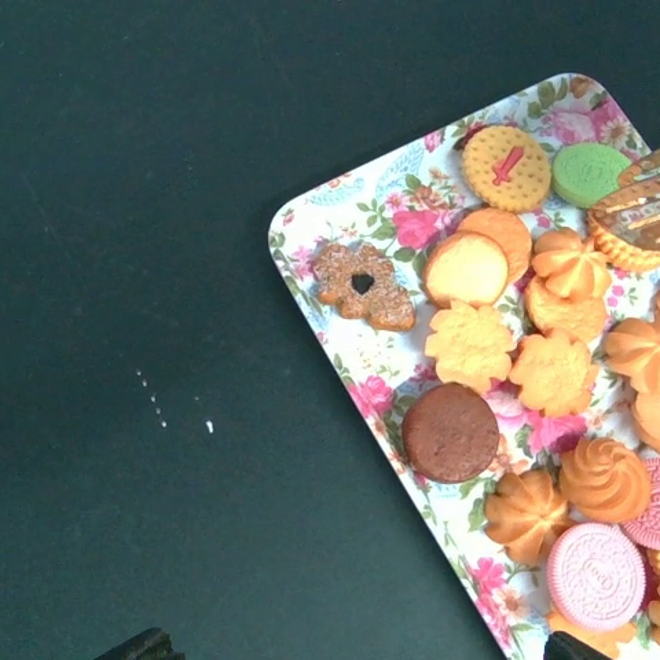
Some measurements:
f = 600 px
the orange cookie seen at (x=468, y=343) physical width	39 mm.
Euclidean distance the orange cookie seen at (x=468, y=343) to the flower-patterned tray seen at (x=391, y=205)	85 mm.
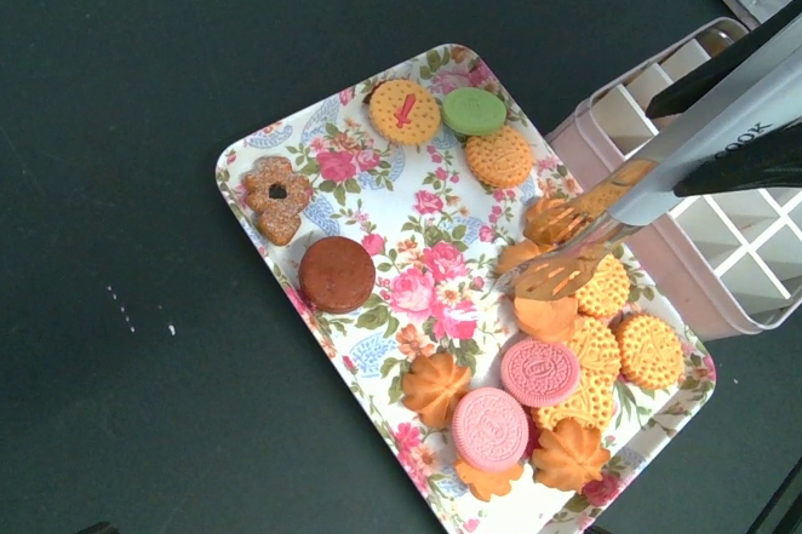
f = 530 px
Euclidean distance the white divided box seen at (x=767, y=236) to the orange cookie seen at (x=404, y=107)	254 mm.
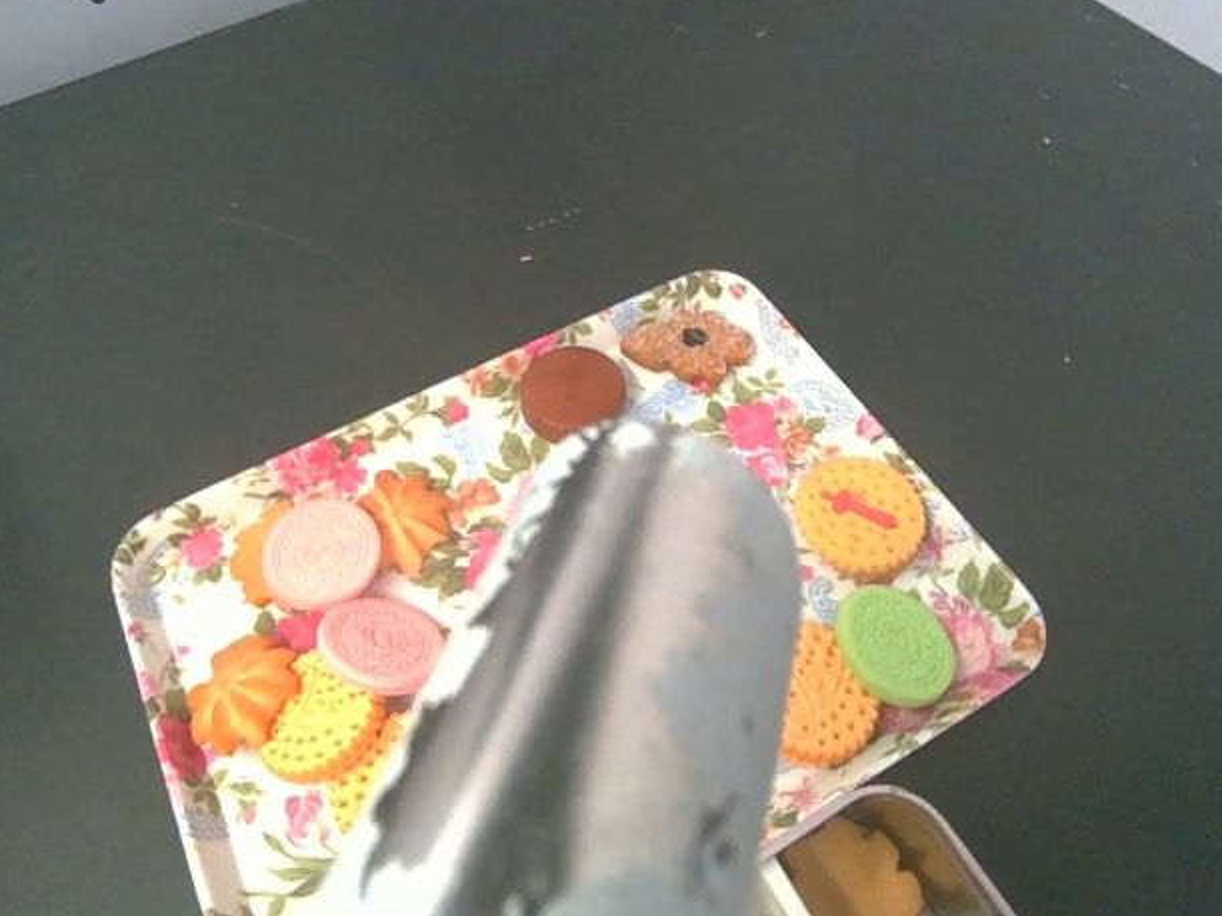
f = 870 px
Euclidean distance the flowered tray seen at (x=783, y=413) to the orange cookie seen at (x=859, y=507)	58 mm.
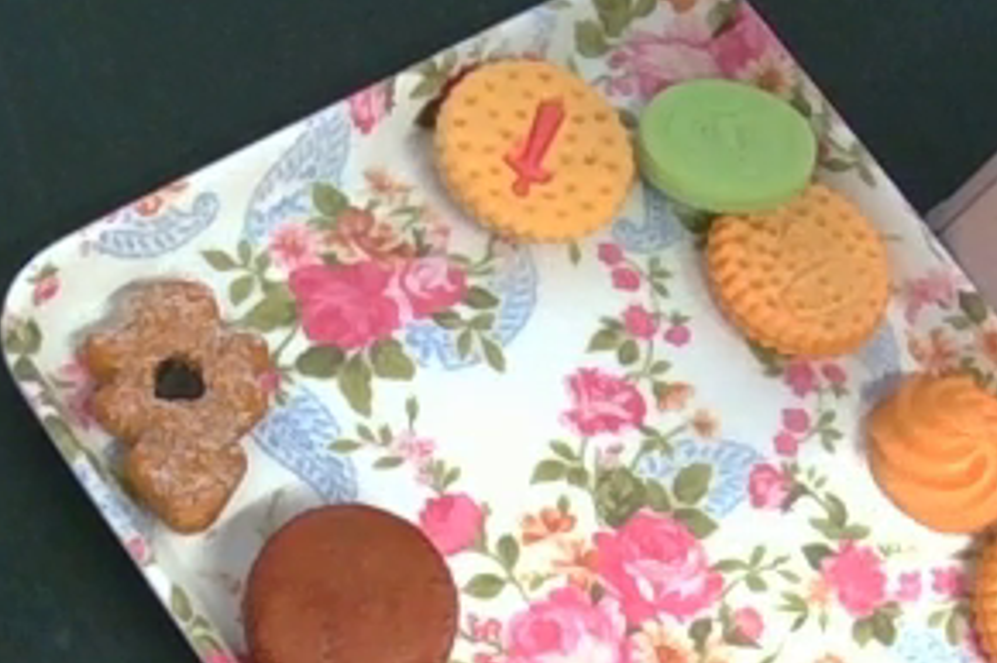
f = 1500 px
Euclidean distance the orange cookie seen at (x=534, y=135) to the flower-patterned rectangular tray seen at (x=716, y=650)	128 mm.
